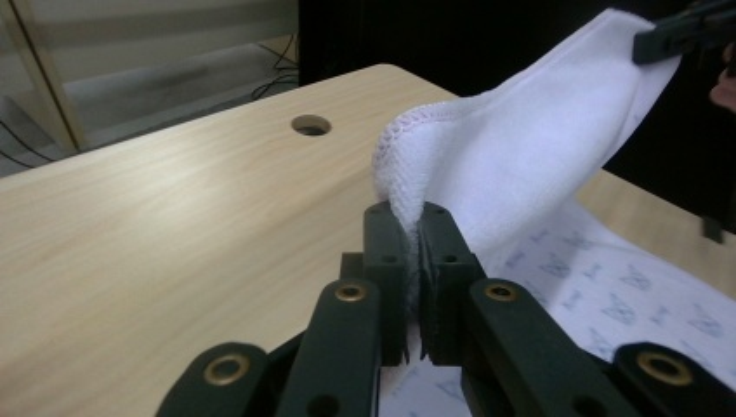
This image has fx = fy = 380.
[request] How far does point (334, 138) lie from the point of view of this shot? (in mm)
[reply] 454 millimeters
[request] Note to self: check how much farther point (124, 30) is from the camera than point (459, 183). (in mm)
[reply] 1022 millimeters
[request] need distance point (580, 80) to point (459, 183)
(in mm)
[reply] 129 millimeters
